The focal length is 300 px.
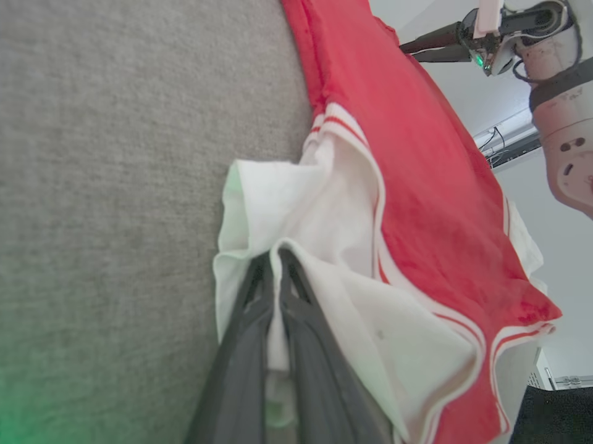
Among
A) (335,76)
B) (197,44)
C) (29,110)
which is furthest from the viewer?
(335,76)

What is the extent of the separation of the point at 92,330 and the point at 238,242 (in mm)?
41

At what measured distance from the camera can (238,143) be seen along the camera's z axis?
3.84 inches

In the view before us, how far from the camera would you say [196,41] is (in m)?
0.098

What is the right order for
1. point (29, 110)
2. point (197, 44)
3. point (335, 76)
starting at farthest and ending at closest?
point (335, 76) → point (197, 44) → point (29, 110)

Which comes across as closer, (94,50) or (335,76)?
(94,50)

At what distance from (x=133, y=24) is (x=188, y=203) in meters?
0.055

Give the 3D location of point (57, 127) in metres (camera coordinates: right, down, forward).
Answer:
(-0.052, -0.021, 0.062)

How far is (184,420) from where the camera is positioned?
2.71 inches

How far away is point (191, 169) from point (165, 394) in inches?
2.19

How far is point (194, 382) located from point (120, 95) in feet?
0.242

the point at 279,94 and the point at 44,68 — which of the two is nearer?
the point at 44,68

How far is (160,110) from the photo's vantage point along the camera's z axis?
0.266 ft

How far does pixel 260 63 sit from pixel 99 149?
0.075 m

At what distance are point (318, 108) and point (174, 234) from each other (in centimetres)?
8.9

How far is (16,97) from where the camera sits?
0.191 ft

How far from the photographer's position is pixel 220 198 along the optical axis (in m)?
0.087

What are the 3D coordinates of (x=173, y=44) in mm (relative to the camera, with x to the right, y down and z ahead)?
(-38, -56, 91)

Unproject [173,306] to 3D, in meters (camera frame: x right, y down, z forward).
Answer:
(-0.029, 0.020, 0.072)

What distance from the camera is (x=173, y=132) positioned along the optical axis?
0.082 meters

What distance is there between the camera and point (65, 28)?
69 millimetres

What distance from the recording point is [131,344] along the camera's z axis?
0.210 ft
